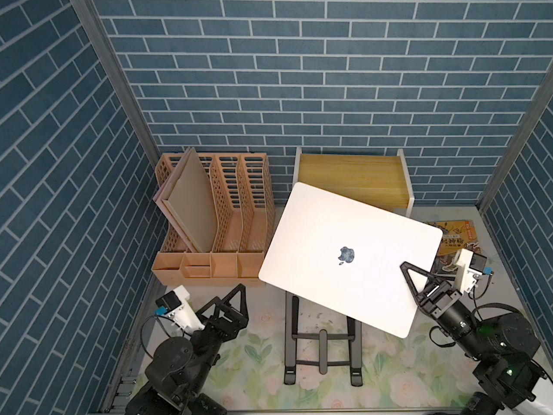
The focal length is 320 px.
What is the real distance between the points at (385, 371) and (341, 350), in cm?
12.7
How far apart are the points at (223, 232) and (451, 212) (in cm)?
84.7
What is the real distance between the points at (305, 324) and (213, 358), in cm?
38.9
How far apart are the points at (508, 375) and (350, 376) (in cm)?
41.1
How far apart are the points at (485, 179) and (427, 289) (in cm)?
80.4
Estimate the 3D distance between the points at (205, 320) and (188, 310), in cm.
4.0
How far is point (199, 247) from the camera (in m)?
0.965
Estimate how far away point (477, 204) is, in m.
1.267
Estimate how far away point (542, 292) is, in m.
0.955
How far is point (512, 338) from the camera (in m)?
0.472
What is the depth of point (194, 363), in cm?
49.6
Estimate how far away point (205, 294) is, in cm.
99.7
